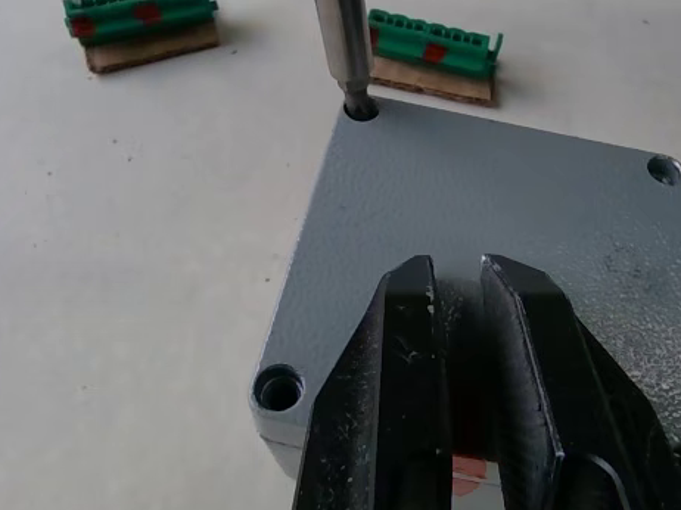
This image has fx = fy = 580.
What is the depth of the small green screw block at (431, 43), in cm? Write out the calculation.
Actual span ≈ 1.5 cm
Edges: (427, 66), (436, 24)
Span in pixels = √((436 − 427)² + (66 − 24)²) = 43 px
Distance from the camera = focal length × actual span / span in pixels = 580 × 1.5 / 43 = 20.2 cm
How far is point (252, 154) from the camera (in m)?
0.187
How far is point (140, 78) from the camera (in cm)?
20.0
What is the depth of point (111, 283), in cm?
15.8
